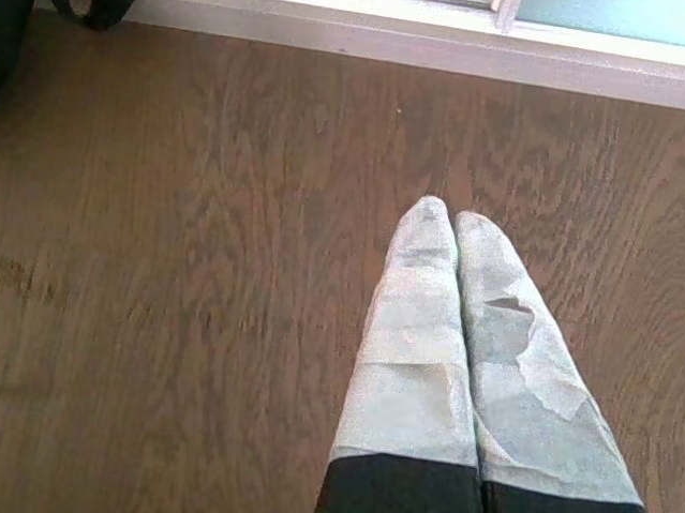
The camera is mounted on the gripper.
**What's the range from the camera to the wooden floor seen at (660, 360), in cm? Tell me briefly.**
Maybe 59.0 centimetres.

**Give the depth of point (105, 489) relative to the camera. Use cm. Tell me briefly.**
Looks like 57.0 centimetres.

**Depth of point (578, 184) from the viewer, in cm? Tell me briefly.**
It's 61.4 centimetres away.

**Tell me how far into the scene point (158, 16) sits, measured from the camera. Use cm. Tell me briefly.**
Looks like 62.1 centimetres.

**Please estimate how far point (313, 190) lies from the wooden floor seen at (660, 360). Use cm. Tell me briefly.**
I get 34.1 centimetres.

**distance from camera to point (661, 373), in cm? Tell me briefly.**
Approximately 58.8 centimetres.

